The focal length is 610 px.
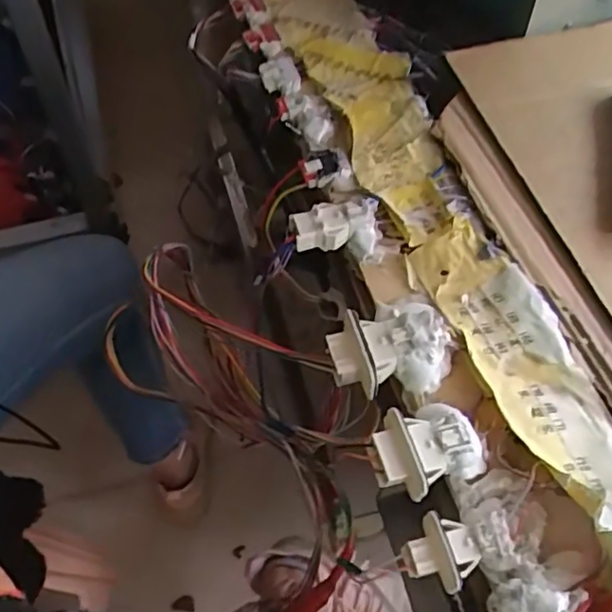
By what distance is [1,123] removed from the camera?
1.56 meters

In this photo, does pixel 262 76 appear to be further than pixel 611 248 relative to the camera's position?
Yes

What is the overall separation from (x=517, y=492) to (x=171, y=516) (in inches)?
34.65

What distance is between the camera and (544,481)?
0.28m

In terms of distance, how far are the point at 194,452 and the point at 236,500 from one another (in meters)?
0.11

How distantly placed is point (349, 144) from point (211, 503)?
2.637 ft

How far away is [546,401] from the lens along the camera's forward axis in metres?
0.30

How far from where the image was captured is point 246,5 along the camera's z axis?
510 mm

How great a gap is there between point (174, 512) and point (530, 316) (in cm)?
87.8

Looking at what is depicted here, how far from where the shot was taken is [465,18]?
558 mm

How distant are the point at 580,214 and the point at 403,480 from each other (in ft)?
0.67

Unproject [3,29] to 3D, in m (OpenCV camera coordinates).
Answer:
(-0.830, -0.757, 1.677)

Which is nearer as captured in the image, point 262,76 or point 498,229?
point 498,229

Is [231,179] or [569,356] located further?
[231,179]

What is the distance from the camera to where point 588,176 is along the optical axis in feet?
1.25

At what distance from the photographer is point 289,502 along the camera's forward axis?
100.8cm

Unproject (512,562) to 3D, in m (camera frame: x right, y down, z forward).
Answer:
(0.087, 0.108, 0.258)

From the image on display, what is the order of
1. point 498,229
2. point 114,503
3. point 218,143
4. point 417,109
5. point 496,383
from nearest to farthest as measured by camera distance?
point 496,383 → point 498,229 → point 417,109 → point 114,503 → point 218,143

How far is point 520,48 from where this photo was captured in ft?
1.51

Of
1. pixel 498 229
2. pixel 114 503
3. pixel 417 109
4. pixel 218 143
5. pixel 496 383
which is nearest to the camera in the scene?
pixel 496 383

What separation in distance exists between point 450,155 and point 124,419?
65.8 centimetres

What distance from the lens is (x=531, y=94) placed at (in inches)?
16.69

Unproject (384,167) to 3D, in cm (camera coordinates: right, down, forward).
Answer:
(5.0, -9.0, 39.5)
